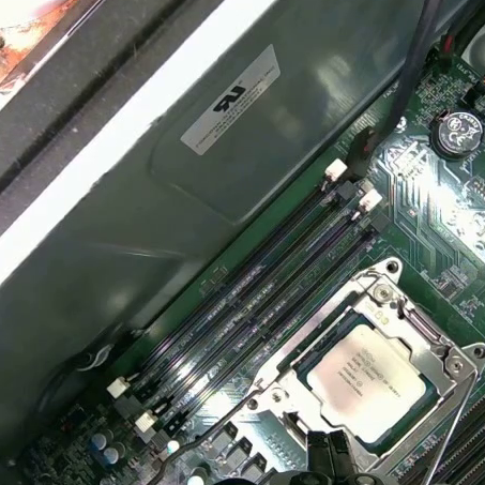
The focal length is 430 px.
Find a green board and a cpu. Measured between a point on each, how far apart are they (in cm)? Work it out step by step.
Green board: at (484, 207), depth ≈ 19.9 cm
Cpu: at (366, 369), depth ≈ 19.2 cm
Difference across the image ≈ 9.4 cm
Depth difference = 19.9 − 19.2 = 0.7 cm
Straight-line distance = √(difference across the image² + depth difference²) = √(9.4² + 0.7²) = 9.4 cm
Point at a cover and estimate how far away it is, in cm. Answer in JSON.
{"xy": [323, 333], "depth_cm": 19.5}
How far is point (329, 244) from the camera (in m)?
0.202
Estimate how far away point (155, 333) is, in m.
0.211
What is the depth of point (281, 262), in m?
0.203
